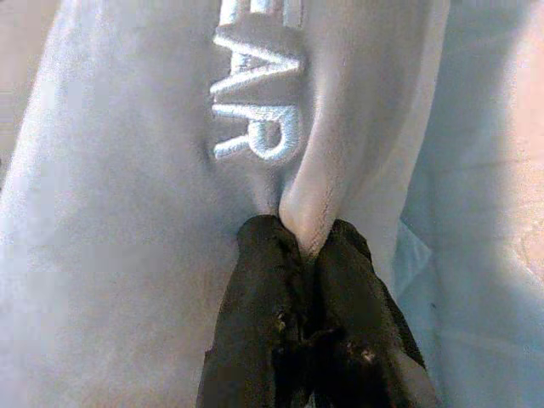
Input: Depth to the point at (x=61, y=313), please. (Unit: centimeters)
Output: About 9.9 cm.
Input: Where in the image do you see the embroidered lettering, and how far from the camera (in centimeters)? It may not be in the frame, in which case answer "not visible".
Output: (x=256, y=111), 8.8 cm
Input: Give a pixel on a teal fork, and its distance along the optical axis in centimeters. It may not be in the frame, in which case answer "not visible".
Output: not visible
